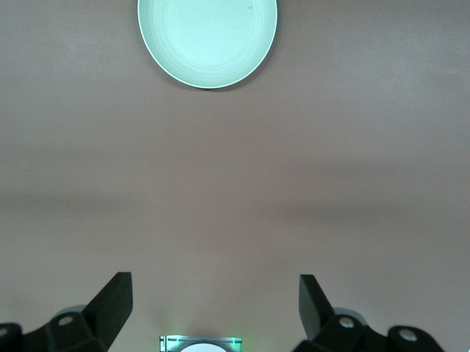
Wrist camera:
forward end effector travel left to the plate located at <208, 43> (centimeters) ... 36
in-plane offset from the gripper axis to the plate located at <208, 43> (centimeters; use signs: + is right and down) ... [-4, -25]
